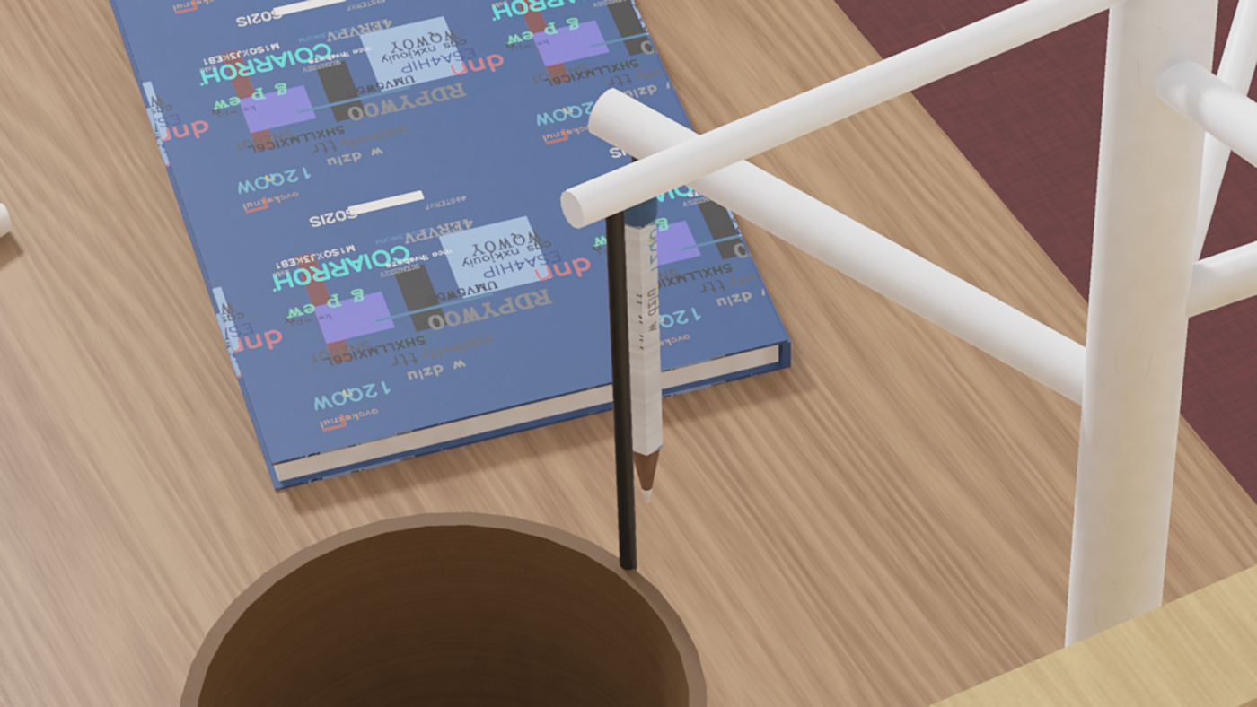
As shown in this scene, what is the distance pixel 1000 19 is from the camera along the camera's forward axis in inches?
29.11

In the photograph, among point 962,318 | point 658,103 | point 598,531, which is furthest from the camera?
point 658,103

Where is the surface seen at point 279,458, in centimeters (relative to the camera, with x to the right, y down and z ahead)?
(-8.2, 2.5, 105.1)

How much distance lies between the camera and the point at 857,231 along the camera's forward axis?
2.815 ft

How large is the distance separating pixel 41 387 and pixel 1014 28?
406mm

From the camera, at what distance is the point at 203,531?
104.9 centimetres

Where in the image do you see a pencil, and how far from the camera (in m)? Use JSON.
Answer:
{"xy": [644, 339], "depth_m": 0.924}

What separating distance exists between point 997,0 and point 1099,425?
1.756m

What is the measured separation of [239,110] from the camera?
1.134 metres

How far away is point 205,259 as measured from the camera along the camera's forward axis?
3.601 feet

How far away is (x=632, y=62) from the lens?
3.750 feet

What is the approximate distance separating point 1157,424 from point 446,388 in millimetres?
275

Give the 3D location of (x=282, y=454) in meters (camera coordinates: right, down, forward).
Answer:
(-0.082, 0.024, 1.052)

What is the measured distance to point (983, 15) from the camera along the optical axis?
2.562 meters

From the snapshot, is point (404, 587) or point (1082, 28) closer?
point (404, 587)

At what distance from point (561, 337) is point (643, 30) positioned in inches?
4.37

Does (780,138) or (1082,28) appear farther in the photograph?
(1082,28)

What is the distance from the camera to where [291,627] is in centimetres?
77.7
